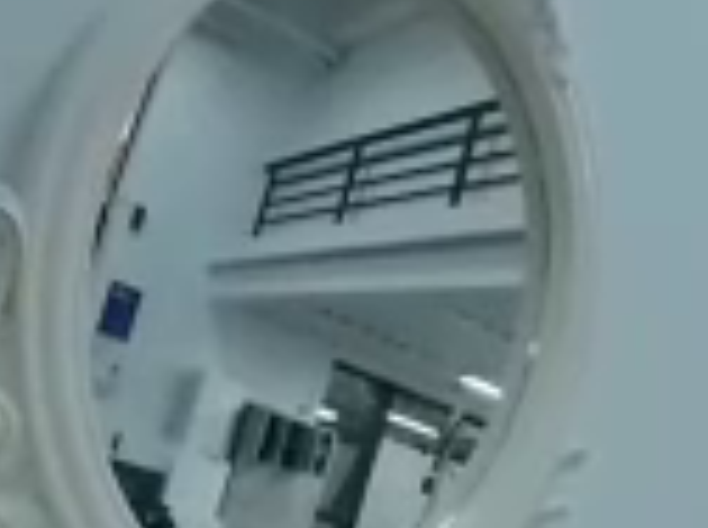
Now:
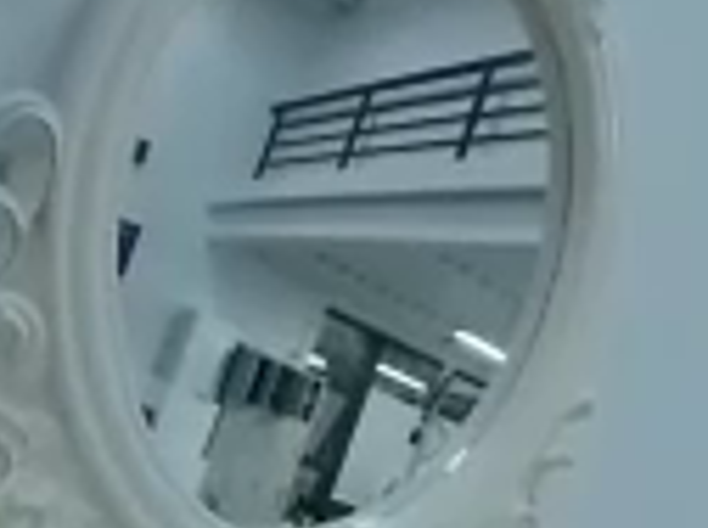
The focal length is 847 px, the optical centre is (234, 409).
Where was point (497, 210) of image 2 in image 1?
[492, 254]
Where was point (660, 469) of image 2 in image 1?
[661, 510]
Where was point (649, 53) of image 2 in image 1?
[618, 94]
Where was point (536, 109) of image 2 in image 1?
[512, 155]
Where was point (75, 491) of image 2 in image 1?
out of view
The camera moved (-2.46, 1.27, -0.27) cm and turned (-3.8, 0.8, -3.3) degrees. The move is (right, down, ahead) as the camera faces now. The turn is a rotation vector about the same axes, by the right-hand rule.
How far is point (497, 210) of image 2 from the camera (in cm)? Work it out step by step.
Match in image 1: (492, 254)
Lens distortion: too large to triangulate
Depth by eye ~ 78.4 cm
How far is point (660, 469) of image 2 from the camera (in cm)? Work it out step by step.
Match in image 1: (661, 510)
Lens distortion: too large to triangulate
Depth by eye ~ 94.6 cm
